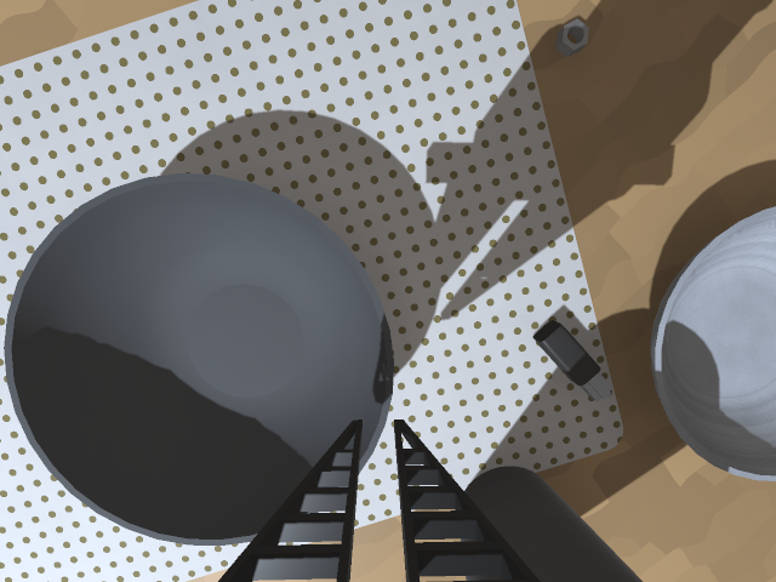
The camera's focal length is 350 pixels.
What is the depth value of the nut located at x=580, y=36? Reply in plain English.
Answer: Roughly 17.7 centimetres from the viewpoint.
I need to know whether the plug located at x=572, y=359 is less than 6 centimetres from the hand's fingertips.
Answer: No
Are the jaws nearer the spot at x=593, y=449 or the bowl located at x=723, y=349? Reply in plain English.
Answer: The spot at x=593, y=449 is the nearer one.
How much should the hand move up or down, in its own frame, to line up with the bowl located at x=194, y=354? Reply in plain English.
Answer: Should be 1.6 centimetres up.
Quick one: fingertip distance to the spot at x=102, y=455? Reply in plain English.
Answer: Close to 13.2 centimetres.
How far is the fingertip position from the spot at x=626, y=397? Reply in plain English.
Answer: Close to 15.5 centimetres.
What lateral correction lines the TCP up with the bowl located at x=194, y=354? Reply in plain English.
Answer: It's 10.1 centimetres left.
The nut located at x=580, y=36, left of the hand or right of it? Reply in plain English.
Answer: Easy: right.
